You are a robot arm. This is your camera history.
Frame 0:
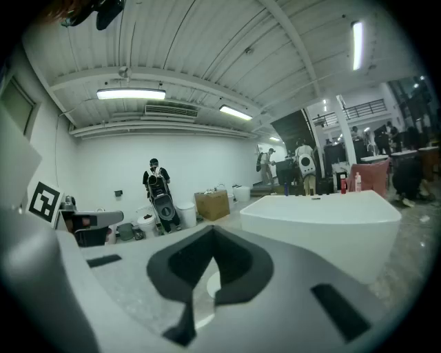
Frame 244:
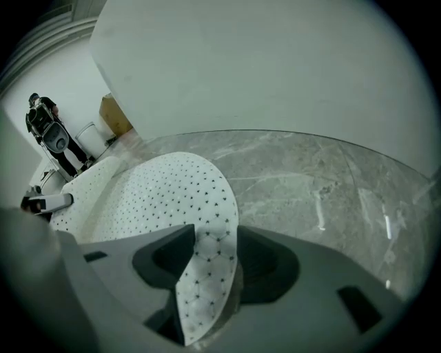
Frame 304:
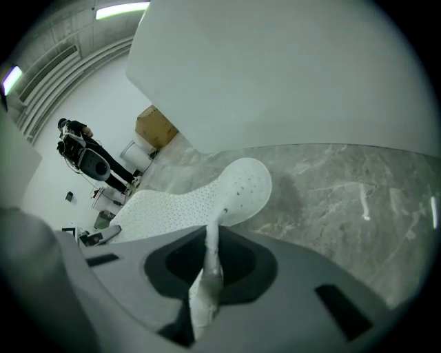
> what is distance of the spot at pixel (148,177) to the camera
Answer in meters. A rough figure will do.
approximately 1.1 m
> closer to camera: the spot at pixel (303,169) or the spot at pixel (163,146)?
the spot at pixel (303,169)
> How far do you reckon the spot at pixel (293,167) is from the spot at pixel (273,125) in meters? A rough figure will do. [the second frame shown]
approximately 0.1 m
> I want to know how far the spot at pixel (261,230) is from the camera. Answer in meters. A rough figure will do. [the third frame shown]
approximately 0.2 m
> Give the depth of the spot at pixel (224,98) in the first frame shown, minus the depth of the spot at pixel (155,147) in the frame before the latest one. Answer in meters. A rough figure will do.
1.8 m
